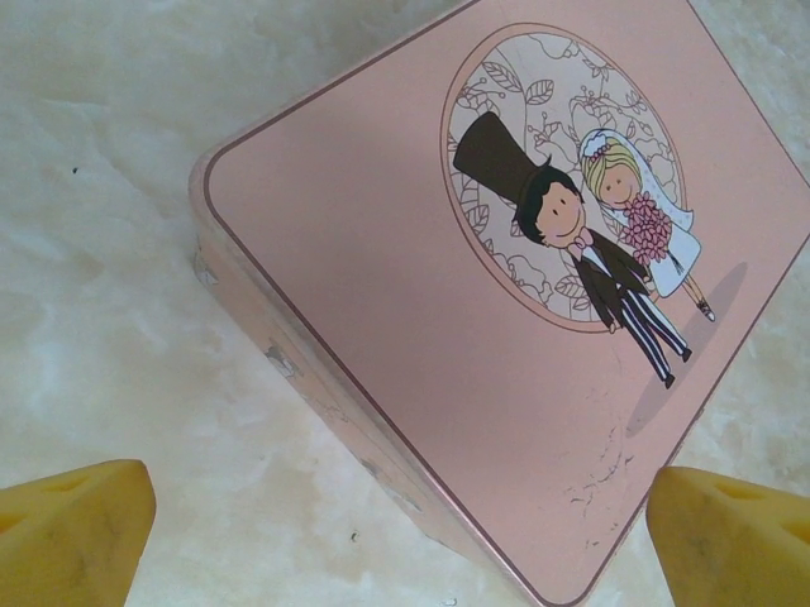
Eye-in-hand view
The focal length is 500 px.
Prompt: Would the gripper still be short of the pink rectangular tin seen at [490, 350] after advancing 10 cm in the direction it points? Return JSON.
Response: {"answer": false}

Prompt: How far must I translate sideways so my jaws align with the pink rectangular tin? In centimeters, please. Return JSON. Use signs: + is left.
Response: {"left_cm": -2.8}

